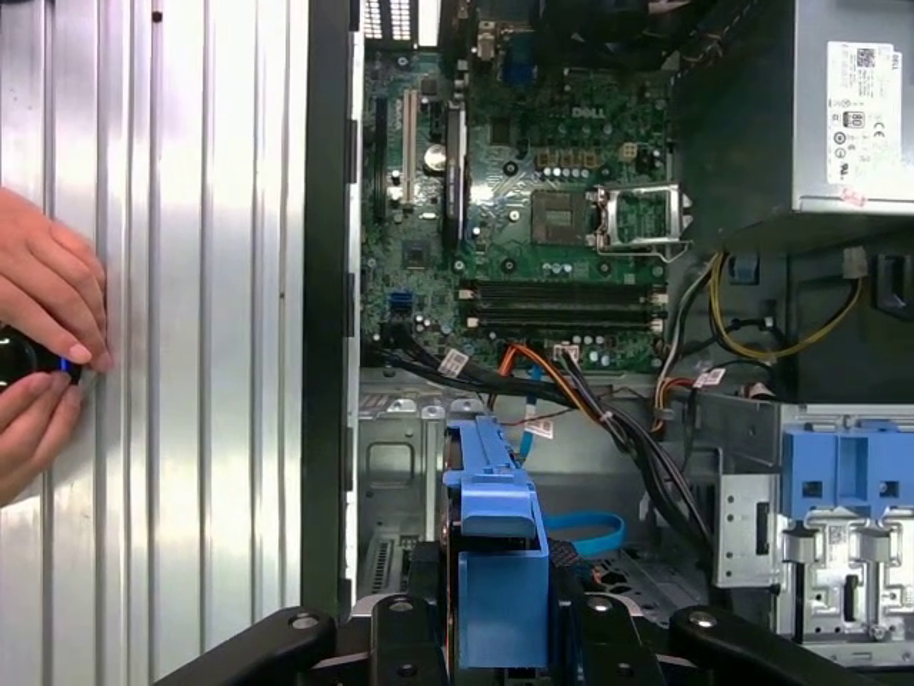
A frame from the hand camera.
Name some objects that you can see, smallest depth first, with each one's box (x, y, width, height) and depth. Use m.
metal power supply: [673, 0, 241, 252], 0.306 m
green motherboard: [361, 51, 307, 322], 0.438 m

